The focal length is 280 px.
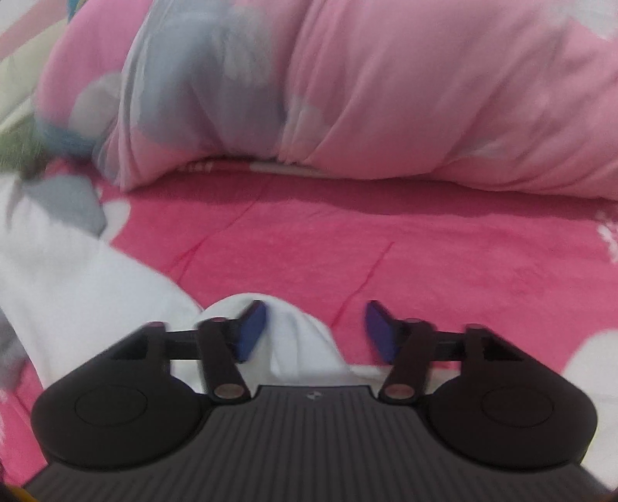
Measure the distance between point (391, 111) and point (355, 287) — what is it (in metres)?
0.110

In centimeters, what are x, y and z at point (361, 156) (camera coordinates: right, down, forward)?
(3.2, -5.5, 18.7)

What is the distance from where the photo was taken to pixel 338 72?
0.138 metres

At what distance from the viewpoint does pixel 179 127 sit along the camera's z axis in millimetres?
193

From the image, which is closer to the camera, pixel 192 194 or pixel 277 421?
pixel 277 421

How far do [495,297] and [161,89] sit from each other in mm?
261

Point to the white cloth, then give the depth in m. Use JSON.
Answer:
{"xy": [293, 340], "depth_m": 0.135}

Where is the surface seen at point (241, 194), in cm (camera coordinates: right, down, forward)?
(-6.8, -4.2, 26.5)

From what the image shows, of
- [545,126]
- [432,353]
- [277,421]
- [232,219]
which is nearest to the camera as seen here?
[277,421]

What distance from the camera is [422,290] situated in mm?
171

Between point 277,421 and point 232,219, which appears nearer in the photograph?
point 277,421

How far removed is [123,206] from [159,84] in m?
0.203

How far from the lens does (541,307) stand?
0.141 meters

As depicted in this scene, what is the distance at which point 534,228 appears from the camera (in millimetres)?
174

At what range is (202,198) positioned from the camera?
0.896 feet

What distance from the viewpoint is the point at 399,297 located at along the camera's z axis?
17.2cm

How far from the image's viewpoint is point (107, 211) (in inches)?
11.82

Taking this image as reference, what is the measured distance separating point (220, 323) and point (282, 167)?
19.7 centimetres
